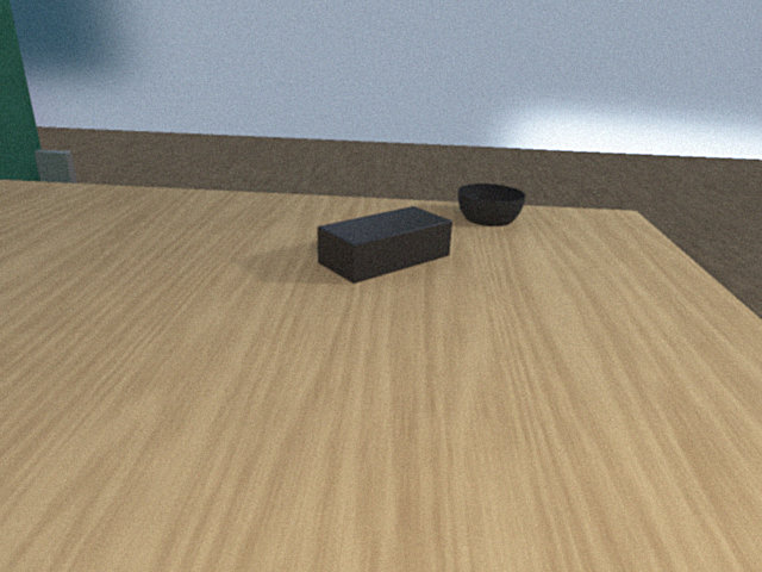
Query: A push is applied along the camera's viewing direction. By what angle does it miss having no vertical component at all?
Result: About 25°
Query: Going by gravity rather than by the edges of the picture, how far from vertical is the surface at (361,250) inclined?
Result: About 1°
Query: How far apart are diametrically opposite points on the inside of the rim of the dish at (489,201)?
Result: About 7.0 centimetres
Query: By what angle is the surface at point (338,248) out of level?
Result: About 90°
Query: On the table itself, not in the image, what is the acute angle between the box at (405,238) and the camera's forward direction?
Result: About 51°
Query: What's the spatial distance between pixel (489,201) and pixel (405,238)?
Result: About 14.5 centimetres
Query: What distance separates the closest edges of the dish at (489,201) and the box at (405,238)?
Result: About 7.8 centimetres
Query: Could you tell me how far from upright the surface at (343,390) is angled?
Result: About 90°
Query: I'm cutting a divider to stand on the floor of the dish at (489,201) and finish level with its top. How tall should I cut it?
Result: About 2.6 centimetres
